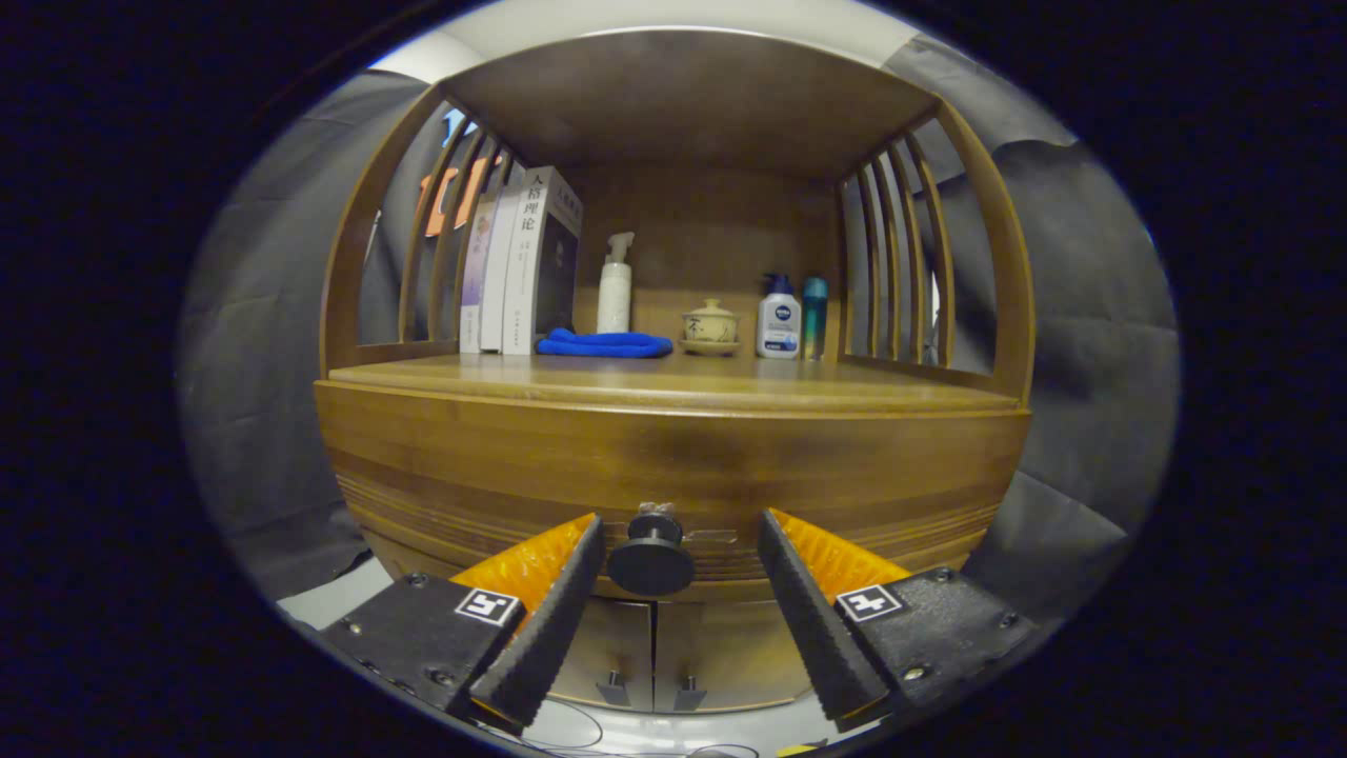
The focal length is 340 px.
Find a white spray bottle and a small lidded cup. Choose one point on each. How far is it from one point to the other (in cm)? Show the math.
White spray bottle: pixel (615, 286), depth: about 46.0 cm
Small lidded cup: pixel (710, 324), depth: about 43.0 cm
Offset in the image plane: about 15.1 cm
Depth offset = 46.0 - 43.0 = 3.0 cm
Total distance = sqrt(offset in the image plane^2 + depth offset^2) = sqrt(15.1^2 + 3.0^2) = 15.4 cm
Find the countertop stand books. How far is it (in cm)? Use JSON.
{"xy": [521, 263], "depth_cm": 33.8}
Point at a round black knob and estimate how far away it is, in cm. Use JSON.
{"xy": [651, 560], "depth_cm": 11.3}
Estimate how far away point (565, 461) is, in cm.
15.4
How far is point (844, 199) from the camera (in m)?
0.434
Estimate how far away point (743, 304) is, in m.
0.505
